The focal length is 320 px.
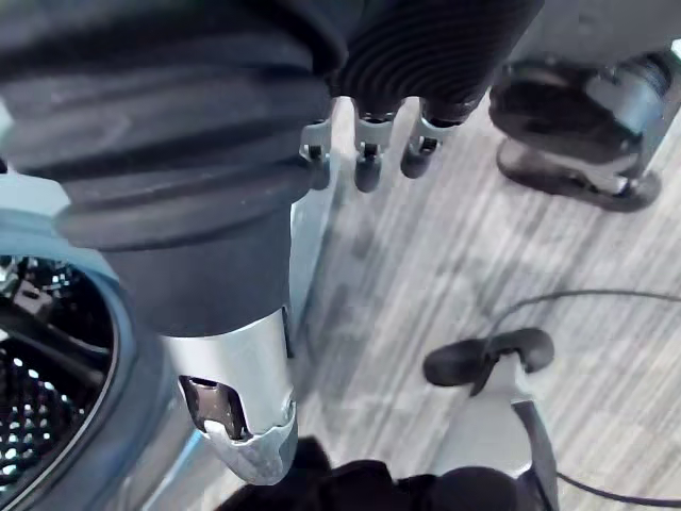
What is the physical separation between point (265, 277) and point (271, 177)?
0.022 meters

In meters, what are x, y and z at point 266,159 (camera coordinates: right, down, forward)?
(-0.012, -0.020, 0.060)

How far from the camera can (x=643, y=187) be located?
1.305 ft

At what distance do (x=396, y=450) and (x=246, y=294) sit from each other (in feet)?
1.993

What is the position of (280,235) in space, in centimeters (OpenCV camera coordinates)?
(-1.1, -0.7, 7.1)

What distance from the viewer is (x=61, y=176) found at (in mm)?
53

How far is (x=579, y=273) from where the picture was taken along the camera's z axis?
17.34 inches

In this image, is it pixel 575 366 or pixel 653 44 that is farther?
pixel 575 366

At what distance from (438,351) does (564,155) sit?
0.330 m

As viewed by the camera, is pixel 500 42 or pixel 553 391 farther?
pixel 553 391

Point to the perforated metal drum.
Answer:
(44,383)

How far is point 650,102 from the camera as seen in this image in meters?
0.216

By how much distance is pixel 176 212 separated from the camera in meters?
0.055

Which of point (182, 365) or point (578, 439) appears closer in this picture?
point (182, 365)

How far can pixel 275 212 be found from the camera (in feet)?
0.214

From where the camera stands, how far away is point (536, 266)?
457 mm

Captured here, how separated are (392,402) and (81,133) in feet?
1.933

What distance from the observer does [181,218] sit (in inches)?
2.18
